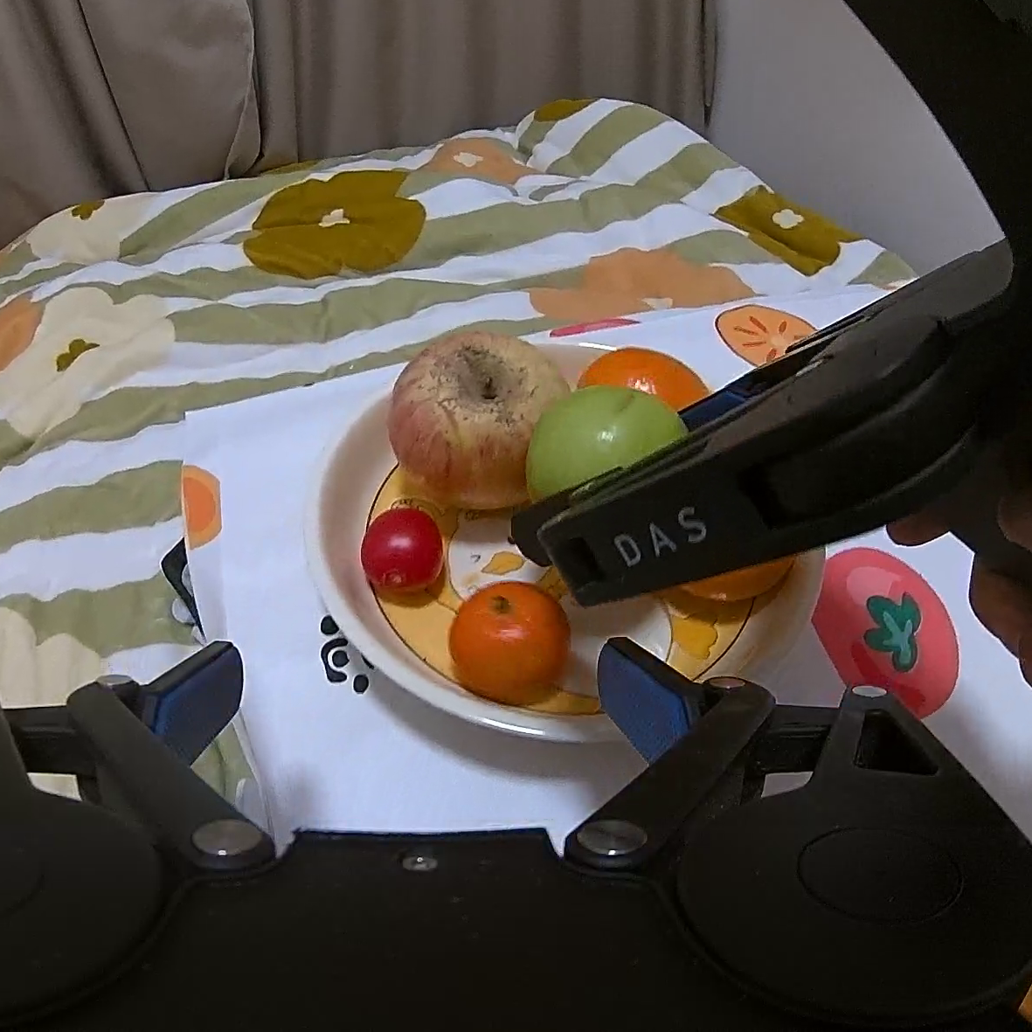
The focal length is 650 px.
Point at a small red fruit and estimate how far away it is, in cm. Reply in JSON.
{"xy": [401, 550], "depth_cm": 23.3}
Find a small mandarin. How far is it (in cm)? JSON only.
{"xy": [508, 641], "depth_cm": 19.8}
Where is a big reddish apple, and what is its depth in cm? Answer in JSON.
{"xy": [475, 417], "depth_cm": 22.8}
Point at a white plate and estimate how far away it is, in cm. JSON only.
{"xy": [335, 587], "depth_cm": 21.6}
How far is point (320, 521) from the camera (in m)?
0.24
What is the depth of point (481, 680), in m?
0.20
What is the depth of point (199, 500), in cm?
29.4
